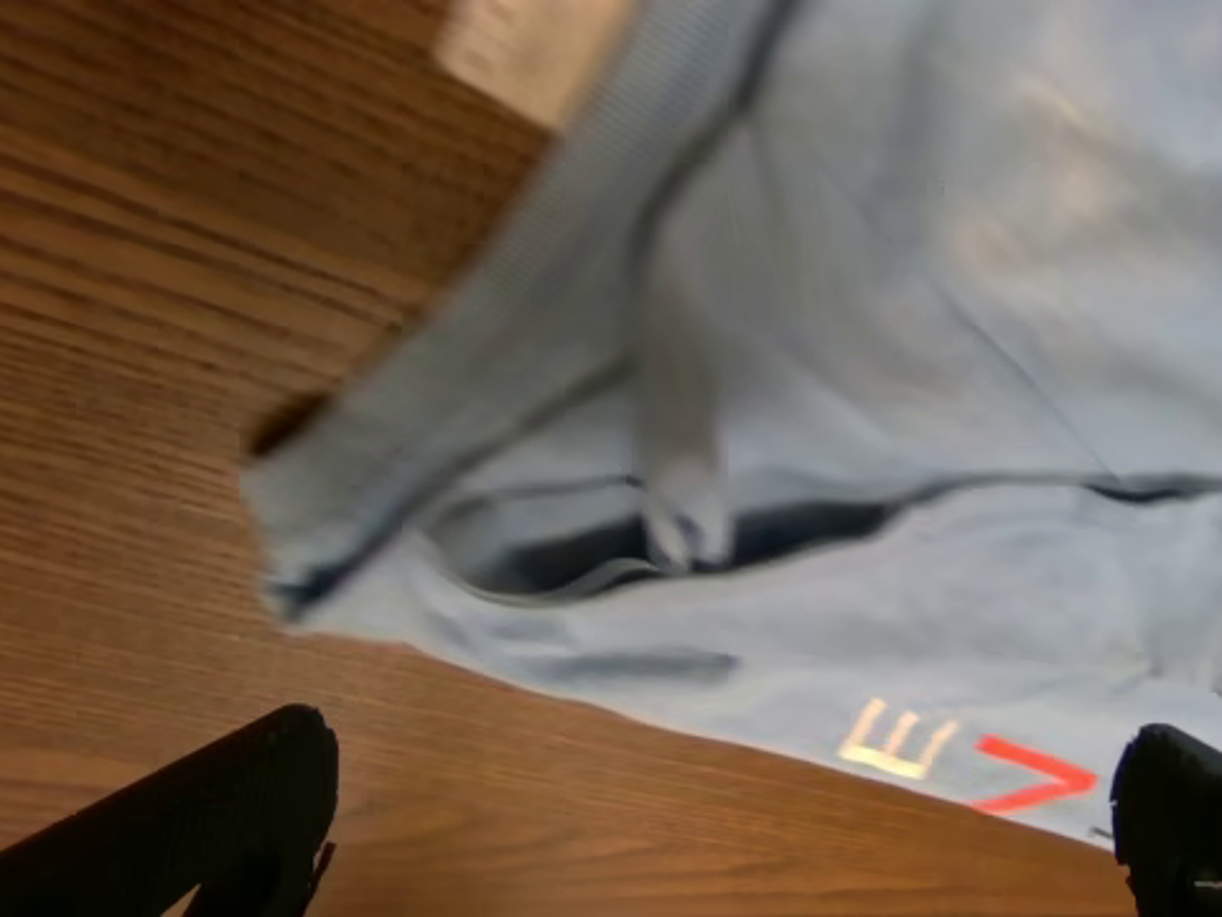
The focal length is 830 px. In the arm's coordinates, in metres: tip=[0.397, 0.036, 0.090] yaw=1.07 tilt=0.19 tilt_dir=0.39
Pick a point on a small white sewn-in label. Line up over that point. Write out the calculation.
Small white sewn-in label: pixel (520, 49)
Spot straight below the gripper: (661, 375)
Gap right in the image: about -0.022 m
Gap up in the image: about 0.063 m
Image right, in the arm's axes = (cos(yaw), sin(yaw)) = (cos(1.07), sin(1.07)) = (0.480, 0.877)
Image up, in the arm's axes = (-sin(yaw), cos(yaw)) = (-0.877, 0.480)
Move = gap right * image right + gap up * image up = -0.022 * (0.480, 0.877) + 0.063 * (-0.877, 0.480) = (-0.066, 0.011) m
Goal = tip + move = (0.397, 0.036) + (-0.066, 0.011) = (0.331, 0.047) m
Distance to move = sqrt((-0.066)^2 + 0.011^2) = 0.067 m
Lined up to begin with (within 0.02 m)? 0.067 >= 0.02, so no
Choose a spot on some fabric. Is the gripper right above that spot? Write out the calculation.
Fabric: pixel (945, 436)
Spot straight below the gripper: (661, 375)
Gap right in the image: about 0.064 m
Gap up in the image: about -0.017 m
Image right, in the arm's axes = (cos(yaw), sin(yaw)) = (cos(1.07), sin(1.07)) = (0.480, 0.877)
Image up, in the arm's axes = (-sin(yaw), cos(yaw)) = (-0.877, 0.480)
Move = gap right * image right + gap up * image up = 0.064 * (0.480, 0.877) + (-0.017) * (-0.877, 0.480) = (0.046, 0.048) m
Goal = tip + move = (0.397, 0.036) + (0.046, 0.048) = (0.443, 0.084) m
Distance to move = sqrt(0.046^2 + 0.048^2) = 0.066 m
Lined up (within 0.02 m)? 0.066 >= 0.02, so no
